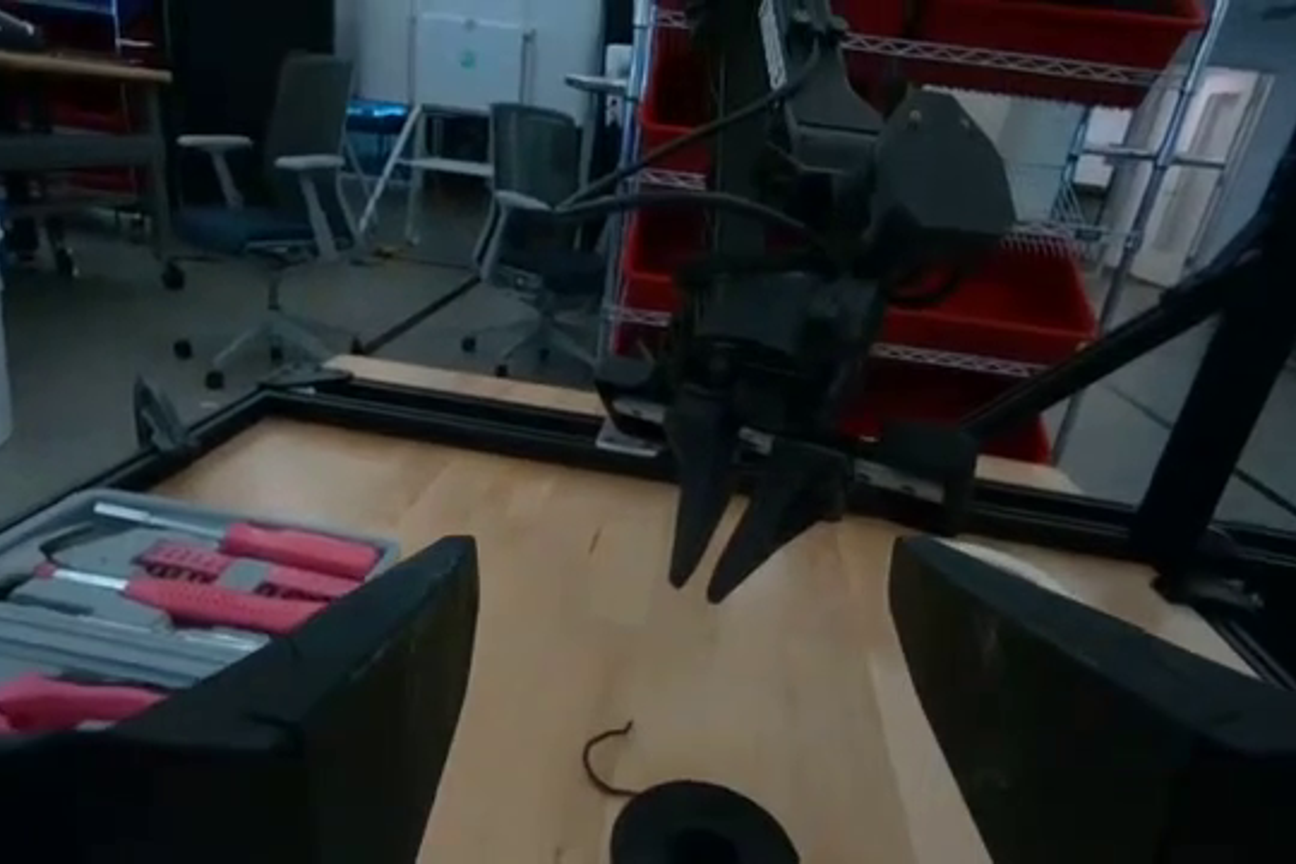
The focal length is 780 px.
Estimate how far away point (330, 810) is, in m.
0.06
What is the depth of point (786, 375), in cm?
34.7
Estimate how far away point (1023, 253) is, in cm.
200.8
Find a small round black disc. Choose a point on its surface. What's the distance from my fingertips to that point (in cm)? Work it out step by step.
Where the fingertips would meet: at (691, 574), depth ≈ 11.0 cm
Small round black disc: at (692, 824), depth ≈ 29.4 cm
Ahead = object depth - fingertip depth = 29.4 - 11.0 = 18.4 cm
Right of the fingertips ≈ 1.8 cm
Down from the fingertips ≈ 12.8 cm
Straight-line distance = sqrt(ahead^2 + right^2 + down^2) = sqrt(18.4^2 + 1.8^2 + 12.8^2) = 22.5 cm
